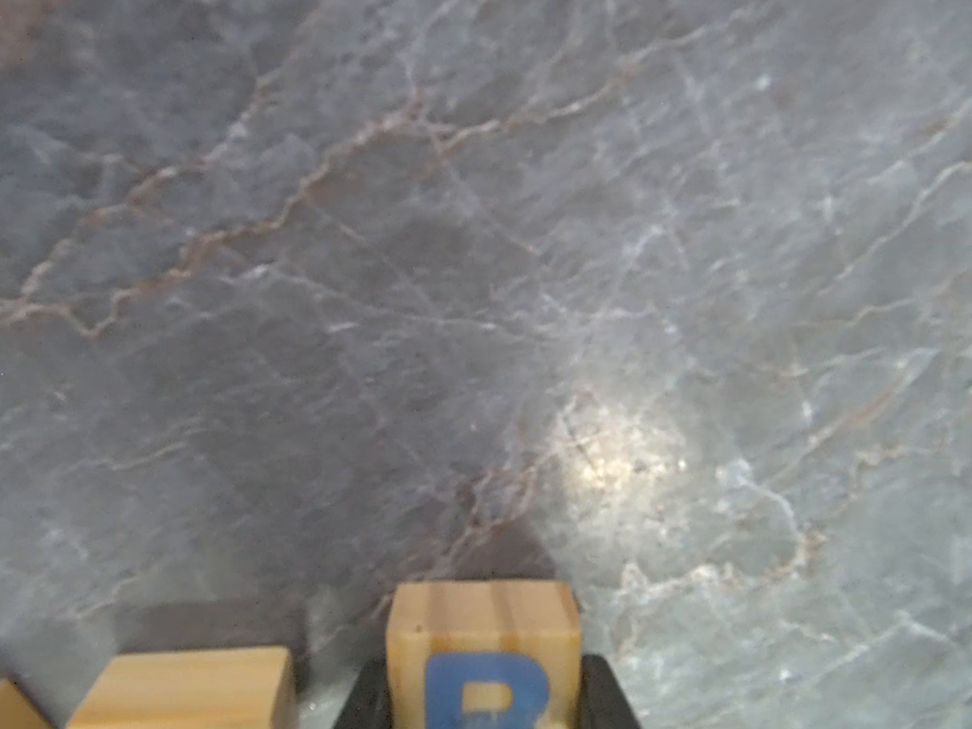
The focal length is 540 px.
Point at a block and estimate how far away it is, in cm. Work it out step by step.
Pixel: (481, 641)
Opposite edges: (391, 695), (577, 695)
Apparent size = 577 - 391 = 186 px
Physical size ≈ 2.8 cm
Distance = focal length × physical size / apparent size = 540 × 2.8 / 186 = 8.1 cm
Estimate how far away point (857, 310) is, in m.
0.09
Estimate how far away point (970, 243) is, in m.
0.09
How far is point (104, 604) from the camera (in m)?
0.09
